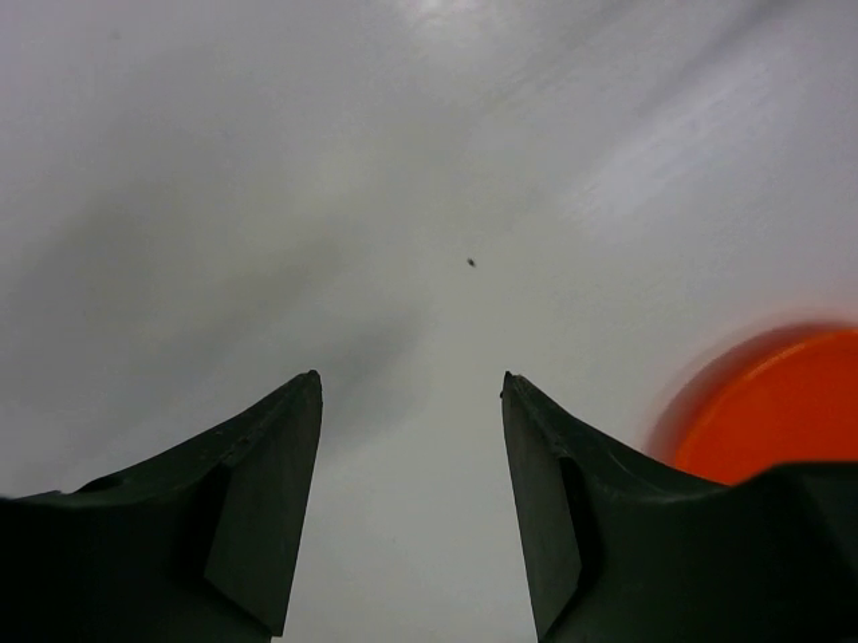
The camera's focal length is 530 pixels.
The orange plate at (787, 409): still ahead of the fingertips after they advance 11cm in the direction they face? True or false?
False
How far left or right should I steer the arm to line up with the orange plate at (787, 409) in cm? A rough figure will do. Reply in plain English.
Probably 19cm right.
